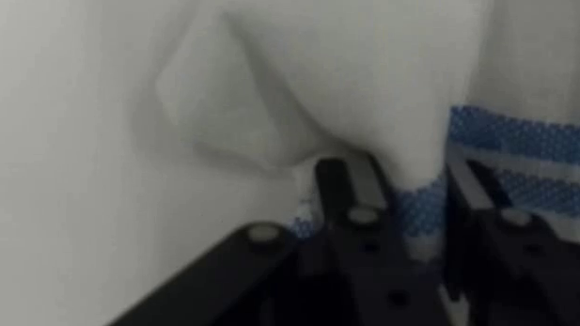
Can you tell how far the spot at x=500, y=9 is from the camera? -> 15.1 cm.
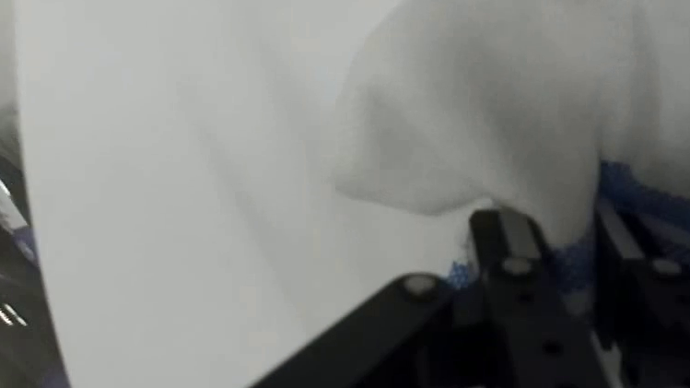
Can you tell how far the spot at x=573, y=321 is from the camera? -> 10.3 cm.
